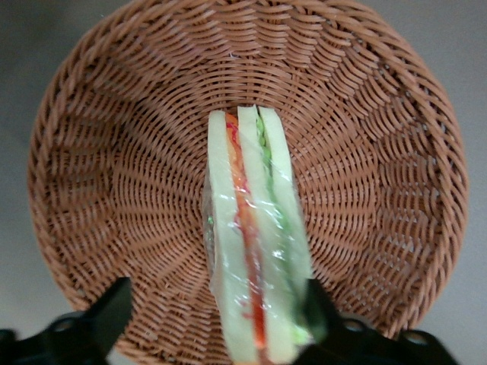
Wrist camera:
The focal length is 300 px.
The Euclidean distance from the gripper fingertips to the basket at pixel (100,189) is 0.142 metres.
To center the sandwich at pixel (254,251) on the tool axis, the gripper moves 0.017 metres right and 0.021 metres up.
